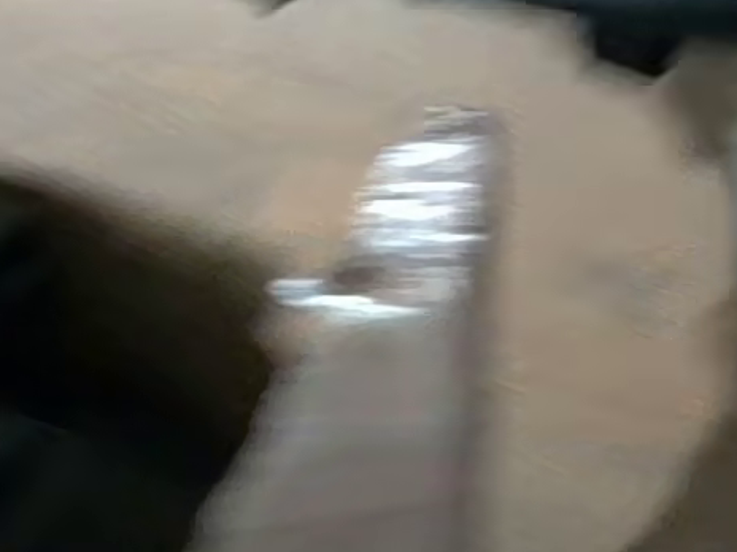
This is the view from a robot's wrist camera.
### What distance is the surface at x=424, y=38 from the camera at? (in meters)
0.525

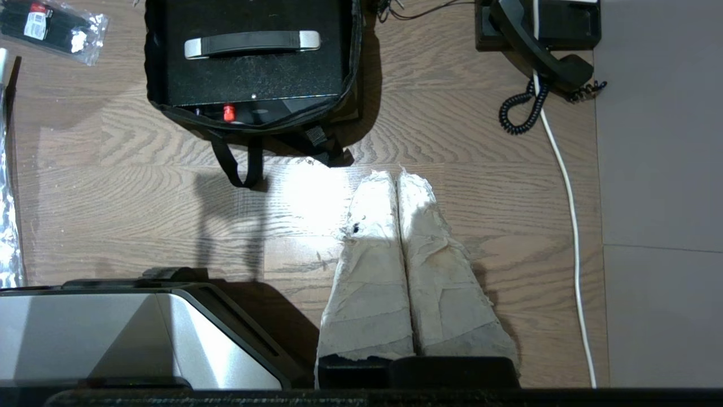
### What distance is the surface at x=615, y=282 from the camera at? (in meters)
0.618

